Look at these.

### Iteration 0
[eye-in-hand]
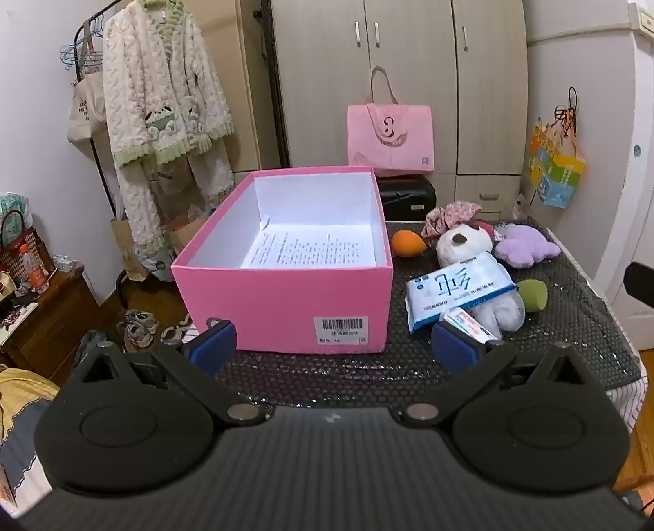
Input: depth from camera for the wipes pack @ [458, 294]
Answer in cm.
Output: 31.1
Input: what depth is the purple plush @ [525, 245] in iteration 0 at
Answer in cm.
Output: 38.1
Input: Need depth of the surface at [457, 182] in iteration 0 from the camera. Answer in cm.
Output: 122.4

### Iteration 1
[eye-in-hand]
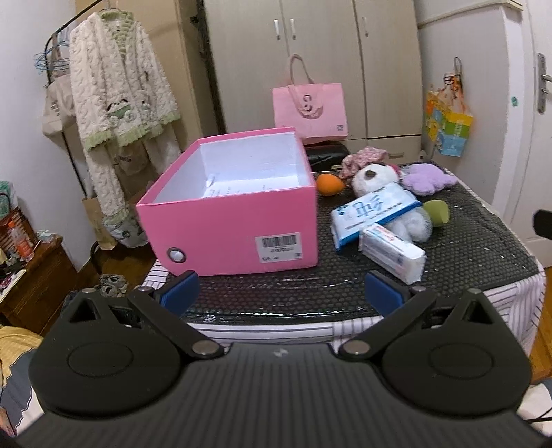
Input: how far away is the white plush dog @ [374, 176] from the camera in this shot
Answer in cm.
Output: 38.1

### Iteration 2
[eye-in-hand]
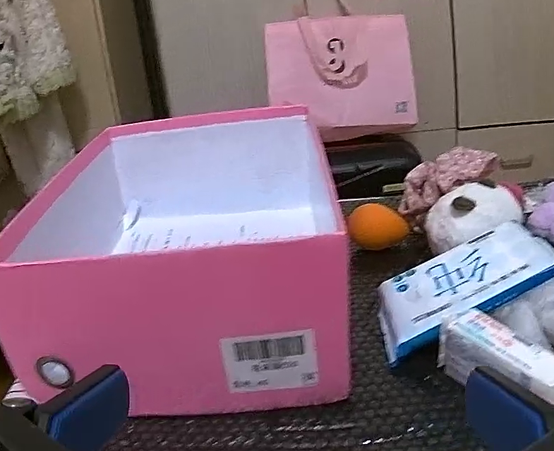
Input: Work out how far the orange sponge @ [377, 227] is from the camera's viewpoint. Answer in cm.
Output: 43.5
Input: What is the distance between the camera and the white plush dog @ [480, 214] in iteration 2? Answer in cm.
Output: 37.4
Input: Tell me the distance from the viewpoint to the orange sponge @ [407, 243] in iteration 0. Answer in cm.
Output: 42.6
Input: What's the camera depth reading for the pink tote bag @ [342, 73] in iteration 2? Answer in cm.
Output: 109.0
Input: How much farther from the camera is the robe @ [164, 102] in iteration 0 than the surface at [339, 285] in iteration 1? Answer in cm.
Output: 54.7
